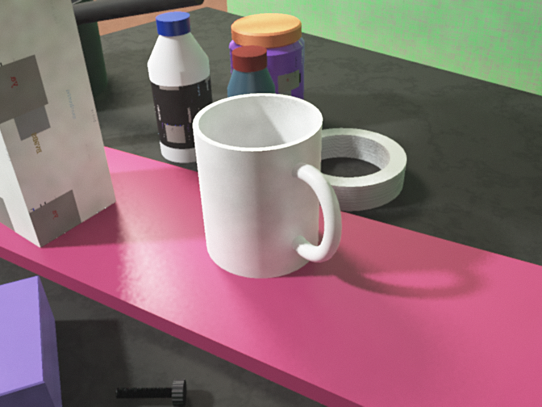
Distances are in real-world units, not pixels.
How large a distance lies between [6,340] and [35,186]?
125mm

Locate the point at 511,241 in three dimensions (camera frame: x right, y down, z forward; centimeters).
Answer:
(17.8, 2.8, 40.6)

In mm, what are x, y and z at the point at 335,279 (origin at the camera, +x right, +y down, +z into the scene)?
(42, 50, 356)

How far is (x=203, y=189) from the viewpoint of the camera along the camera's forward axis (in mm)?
343

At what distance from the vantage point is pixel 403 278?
14.02 inches

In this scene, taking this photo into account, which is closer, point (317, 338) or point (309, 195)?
point (317, 338)

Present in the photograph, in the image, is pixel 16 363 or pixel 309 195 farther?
pixel 309 195

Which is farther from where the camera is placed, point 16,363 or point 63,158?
point 63,158

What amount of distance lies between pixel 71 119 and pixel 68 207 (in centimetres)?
6.9

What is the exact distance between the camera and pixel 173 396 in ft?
0.934

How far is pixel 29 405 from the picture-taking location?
26.3 centimetres

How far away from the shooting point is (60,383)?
0.305 metres

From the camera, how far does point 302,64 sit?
0.534m

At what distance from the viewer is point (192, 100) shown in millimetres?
482

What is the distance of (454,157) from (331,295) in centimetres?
23.6

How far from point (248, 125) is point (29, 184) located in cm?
16.0

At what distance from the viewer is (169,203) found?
43.4 centimetres
